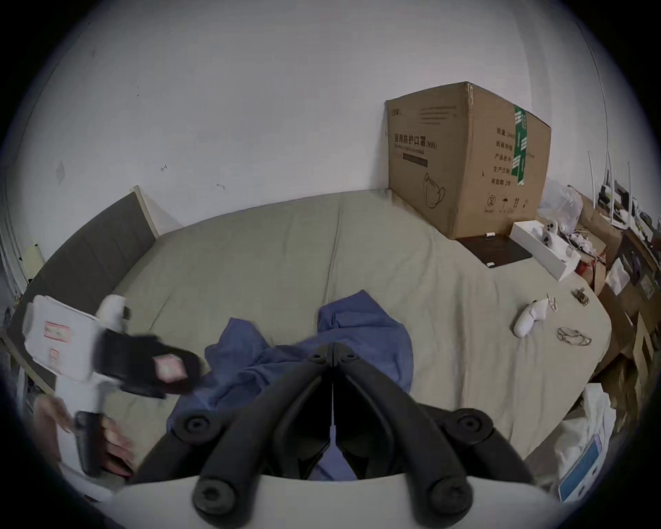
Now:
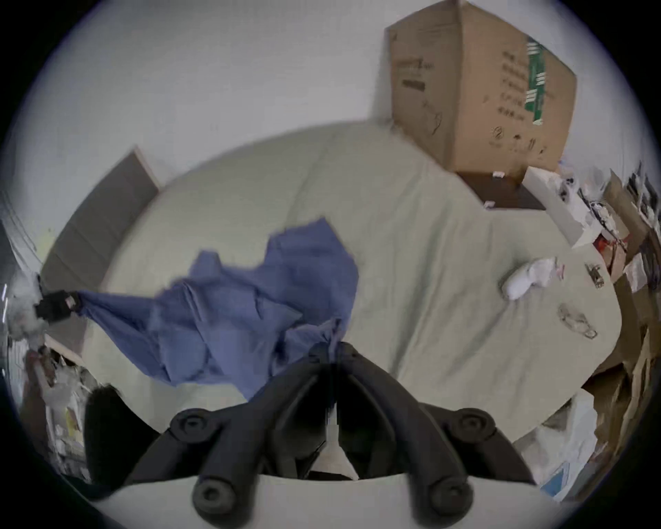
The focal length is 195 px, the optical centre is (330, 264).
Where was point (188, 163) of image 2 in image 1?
[189, 217]
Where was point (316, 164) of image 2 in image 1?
[335, 236]
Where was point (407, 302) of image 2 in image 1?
[452, 357]
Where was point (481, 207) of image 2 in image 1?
[485, 268]
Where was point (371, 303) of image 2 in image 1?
[425, 363]
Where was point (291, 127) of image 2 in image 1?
[296, 195]
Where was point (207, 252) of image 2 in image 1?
[239, 320]
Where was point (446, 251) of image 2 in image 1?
[469, 311]
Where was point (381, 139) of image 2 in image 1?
[386, 211]
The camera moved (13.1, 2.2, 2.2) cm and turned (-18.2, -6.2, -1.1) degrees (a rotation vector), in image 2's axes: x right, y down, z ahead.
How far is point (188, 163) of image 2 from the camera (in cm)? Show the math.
Match in image 1: (189, 217)
Lens distortion: too large to triangulate
Estimated depth ≈ 88.0 cm
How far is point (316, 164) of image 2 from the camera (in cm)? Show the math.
Match in image 1: (335, 236)
Lens distortion: too large to triangulate
Estimated depth ≈ 55.6 cm
